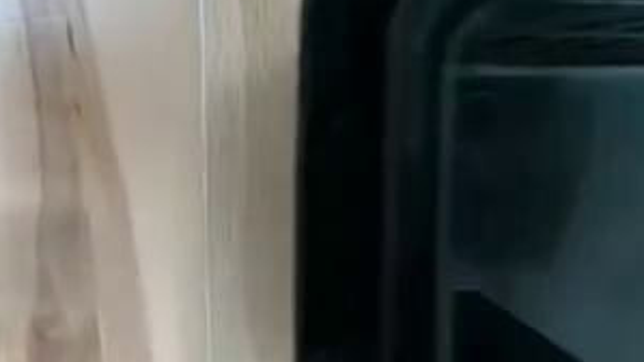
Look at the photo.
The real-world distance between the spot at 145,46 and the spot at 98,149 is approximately 29 mm.
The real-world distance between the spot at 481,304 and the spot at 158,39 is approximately 116 mm.
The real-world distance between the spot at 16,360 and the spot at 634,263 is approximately 162 mm.
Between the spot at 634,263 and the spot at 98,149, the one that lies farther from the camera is the spot at 98,149.
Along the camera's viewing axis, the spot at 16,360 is 194 mm out.
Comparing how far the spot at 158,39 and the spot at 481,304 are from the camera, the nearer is the spot at 481,304.
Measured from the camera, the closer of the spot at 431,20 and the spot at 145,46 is the spot at 431,20.
